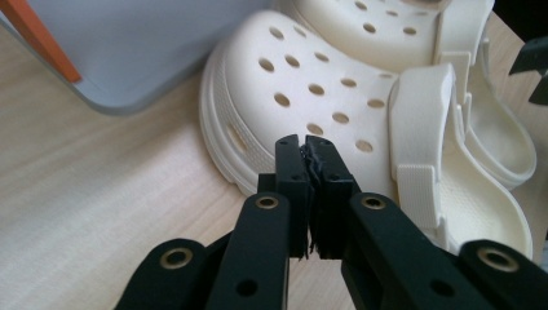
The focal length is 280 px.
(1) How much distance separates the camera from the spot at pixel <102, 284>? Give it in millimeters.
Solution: 149 millimeters
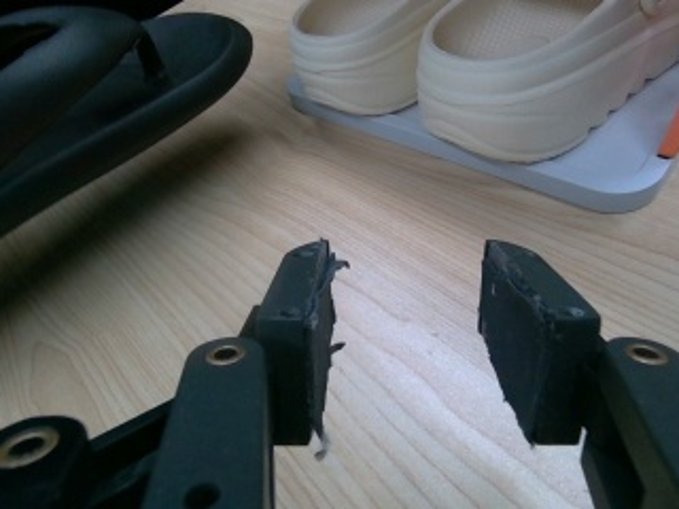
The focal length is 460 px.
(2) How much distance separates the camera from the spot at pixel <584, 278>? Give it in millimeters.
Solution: 183 millimeters
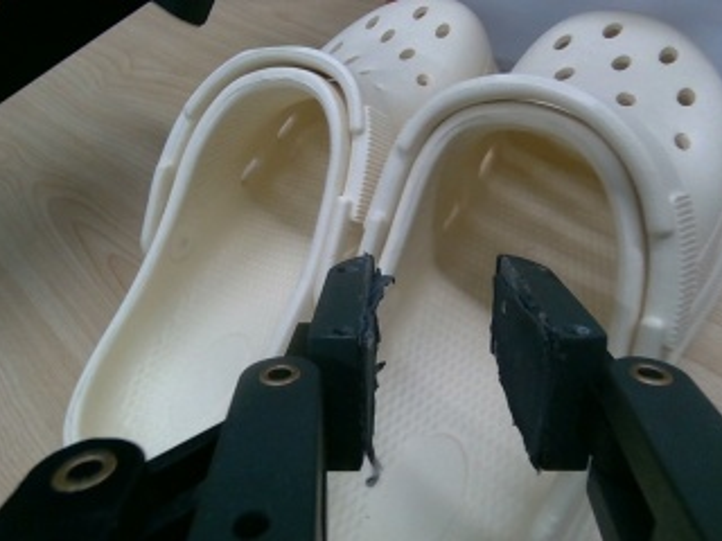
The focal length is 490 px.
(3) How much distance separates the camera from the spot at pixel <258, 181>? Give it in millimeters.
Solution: 235 millimeters
